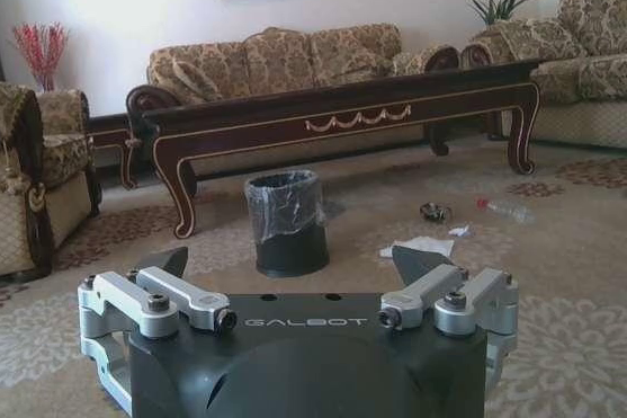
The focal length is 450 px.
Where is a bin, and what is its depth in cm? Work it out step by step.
Location: (287, 221)
Opposite edges: (252, 229), (325, 218)
Size in pixels = √((325 - 252)² + (229 - 218)²) = 74 px
Actual size ≈ 20.8 cm
Distance = focal length · actual size / size in pixels = 450 · 20.8 / 74 = 126.5 cm
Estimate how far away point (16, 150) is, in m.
1.442
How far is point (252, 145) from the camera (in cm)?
171.3
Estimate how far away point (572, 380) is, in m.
0.707
